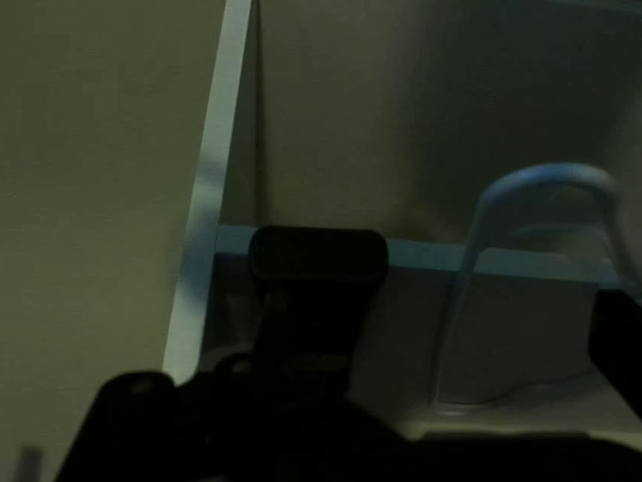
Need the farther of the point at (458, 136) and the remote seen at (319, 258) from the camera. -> point at (458, 136)
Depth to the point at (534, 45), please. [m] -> 0.359
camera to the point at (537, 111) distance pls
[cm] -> 41.4
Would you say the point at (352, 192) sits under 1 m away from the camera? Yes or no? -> yes
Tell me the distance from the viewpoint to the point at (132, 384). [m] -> 0.106
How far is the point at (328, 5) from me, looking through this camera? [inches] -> 13.3
